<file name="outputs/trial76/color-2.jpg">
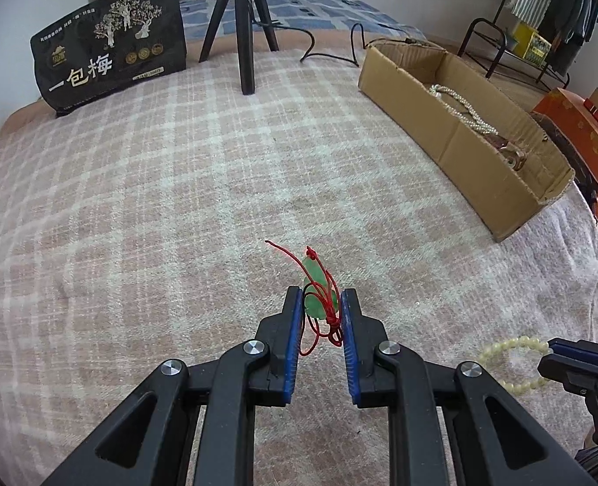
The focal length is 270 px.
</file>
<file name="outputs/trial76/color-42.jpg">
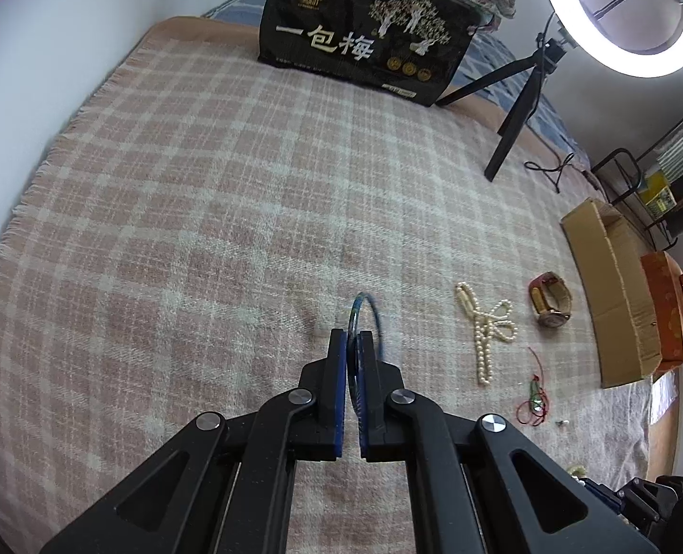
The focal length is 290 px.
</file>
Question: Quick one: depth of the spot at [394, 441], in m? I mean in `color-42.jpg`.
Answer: ~0.069 metres

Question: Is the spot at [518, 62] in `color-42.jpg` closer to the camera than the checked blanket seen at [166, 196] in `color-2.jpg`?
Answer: No

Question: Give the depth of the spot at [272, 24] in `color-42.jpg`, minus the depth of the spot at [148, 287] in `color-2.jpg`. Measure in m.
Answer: 0.058 metres

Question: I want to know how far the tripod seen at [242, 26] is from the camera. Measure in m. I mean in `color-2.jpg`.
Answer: ~0.235 metres

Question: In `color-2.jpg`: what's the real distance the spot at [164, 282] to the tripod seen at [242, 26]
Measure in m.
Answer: ~0.286 metres

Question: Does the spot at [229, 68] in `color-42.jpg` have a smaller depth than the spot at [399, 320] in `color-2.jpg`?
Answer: No

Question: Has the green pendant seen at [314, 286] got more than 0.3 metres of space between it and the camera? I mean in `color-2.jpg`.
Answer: No

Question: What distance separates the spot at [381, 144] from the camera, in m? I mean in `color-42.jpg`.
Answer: ~0.267 metres

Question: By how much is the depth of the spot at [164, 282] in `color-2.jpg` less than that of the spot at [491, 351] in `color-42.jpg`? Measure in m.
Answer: 0.047 metres

